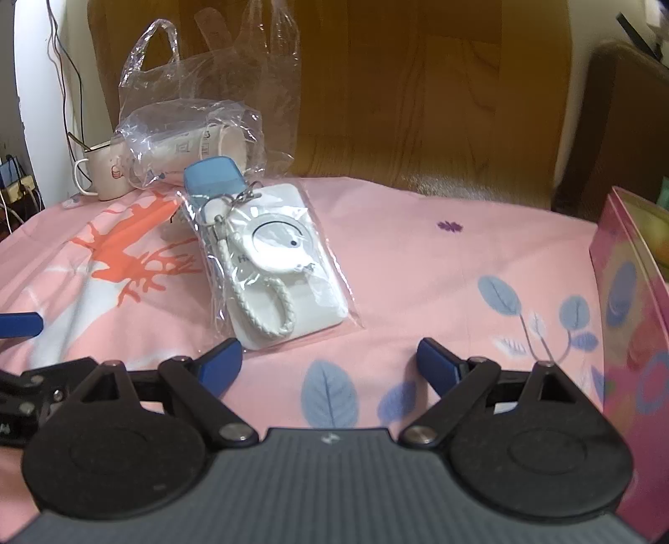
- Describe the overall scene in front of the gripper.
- A pink cloth printed with leaves and a coral-like design covers a surface, with a clear plastic packet holding a white item and a braided strap lying on it. Behind the packet are a mug and a transparent plastic bag, with a brown wooden panel in the background. Black gripper parts with blue tips fill the bottom of the view, and a colorful box stands at the right edge.
- What's the depth to the point at (214, 178) (centimetres)? Use a full sentence.
- The point at (214, 178) has a depth from the camera of 24.1 cm.
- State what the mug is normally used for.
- Drinking hot beverages
- I want to know how far the point at (214, 178) is from the pink bedsheet at (418, 260). (Unit: centimetres) Use a full sentence.
- Measured in 3D, the distance from the point at (214, 178) to the pink bedsheet at (418, 260) is 17.7 cm.
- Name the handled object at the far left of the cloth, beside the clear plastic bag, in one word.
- Mug
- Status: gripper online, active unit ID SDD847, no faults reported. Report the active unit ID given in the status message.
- The active unit ID is SDD847.
